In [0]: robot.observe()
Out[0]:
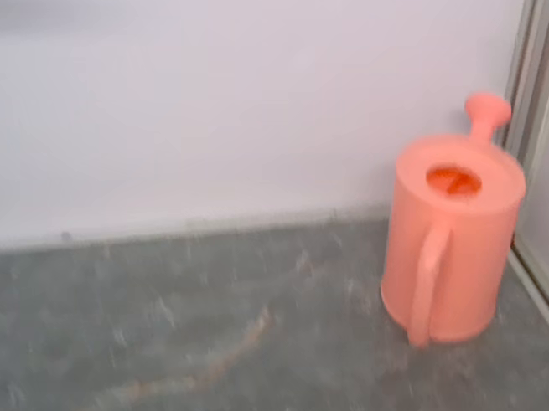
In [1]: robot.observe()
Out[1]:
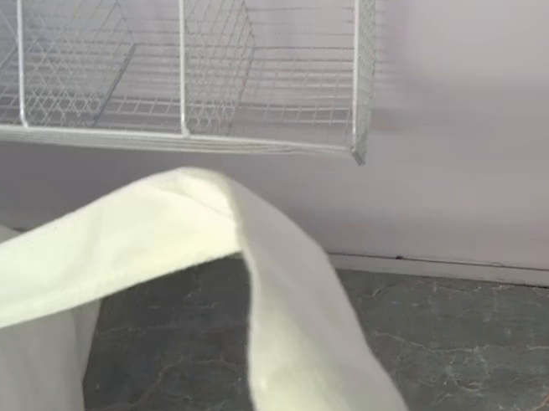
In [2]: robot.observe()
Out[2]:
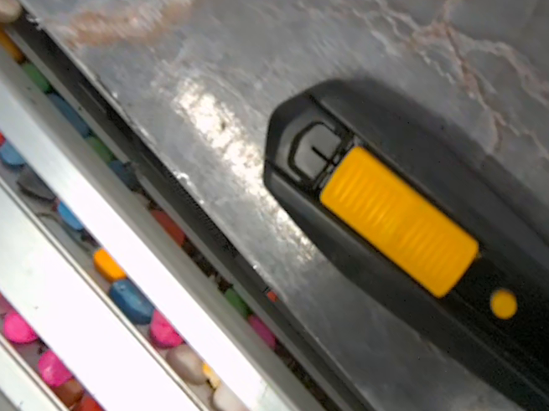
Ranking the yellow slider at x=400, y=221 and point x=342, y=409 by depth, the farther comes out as point x=342, y=409.
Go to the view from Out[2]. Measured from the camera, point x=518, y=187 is 0.114 m away.
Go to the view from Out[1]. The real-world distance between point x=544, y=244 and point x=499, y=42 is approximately 0.244 m.
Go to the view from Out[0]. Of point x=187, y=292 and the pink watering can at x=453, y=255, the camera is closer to the pink watering can at x=453, y=255.
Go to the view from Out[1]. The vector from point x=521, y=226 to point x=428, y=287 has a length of 0.121 m.
